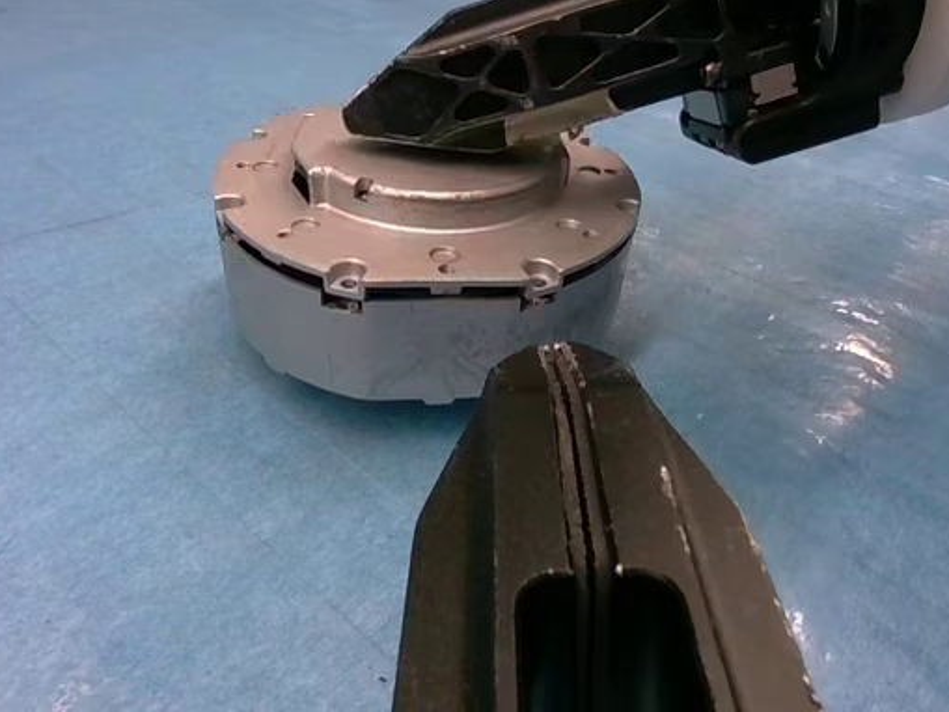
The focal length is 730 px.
Length of the motor housing at x=422, y=319 (longest side) (centimetres)? -> About 8.1 cm.
Planning a pinch grasp: is the motor housing at x=422, y=319 narrower than the 7.2 cm finger gap? (yes/no) -> yes
depth from camera for the lid at x=429, y=202
[centimetres] -> I'd estimate 13.7 cm.
